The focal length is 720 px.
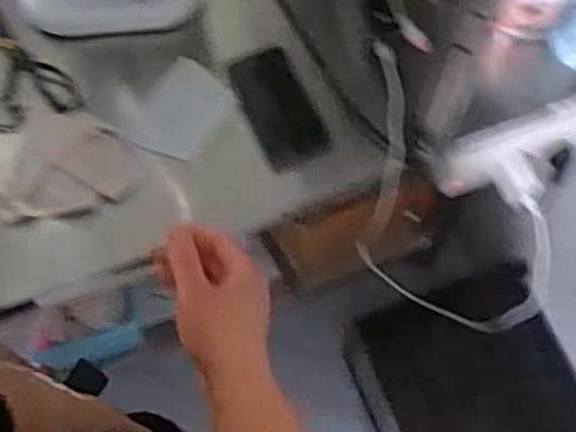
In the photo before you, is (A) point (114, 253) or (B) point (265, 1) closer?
(A) point (114, 253)

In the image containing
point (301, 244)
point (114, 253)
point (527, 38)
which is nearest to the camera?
point (114, 253)

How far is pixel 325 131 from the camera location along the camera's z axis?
0.85m

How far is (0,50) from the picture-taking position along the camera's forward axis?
0.89 meters

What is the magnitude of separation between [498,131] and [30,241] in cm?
54.7

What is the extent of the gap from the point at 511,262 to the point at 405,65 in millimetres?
585

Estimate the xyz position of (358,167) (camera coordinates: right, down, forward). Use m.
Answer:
(0.082, -0.057, 0.838)

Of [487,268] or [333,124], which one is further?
[487,268]

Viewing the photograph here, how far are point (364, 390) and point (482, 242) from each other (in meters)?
0.34

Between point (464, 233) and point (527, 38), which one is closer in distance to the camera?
point (527, 38)

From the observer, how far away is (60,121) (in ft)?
2.73

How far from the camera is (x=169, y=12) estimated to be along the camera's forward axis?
0.89 meters

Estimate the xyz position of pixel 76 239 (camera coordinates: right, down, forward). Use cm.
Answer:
(-23.3, 2.6, 80.1)

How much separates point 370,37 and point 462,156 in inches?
7.27

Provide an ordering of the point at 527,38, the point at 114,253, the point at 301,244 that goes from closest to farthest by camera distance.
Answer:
the point at 114,253, the point at 527,38, the point at 301,244

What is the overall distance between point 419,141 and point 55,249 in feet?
1.42

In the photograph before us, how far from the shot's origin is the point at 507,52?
3.126ft

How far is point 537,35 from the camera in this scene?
0.89 meters

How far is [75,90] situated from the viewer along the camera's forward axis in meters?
0.89

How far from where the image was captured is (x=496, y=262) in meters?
1.31

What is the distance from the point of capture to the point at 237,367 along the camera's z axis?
1.598 feet

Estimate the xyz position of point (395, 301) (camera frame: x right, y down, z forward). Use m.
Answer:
(0.191, 0.153, 1.292)

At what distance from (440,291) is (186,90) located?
2.314ft
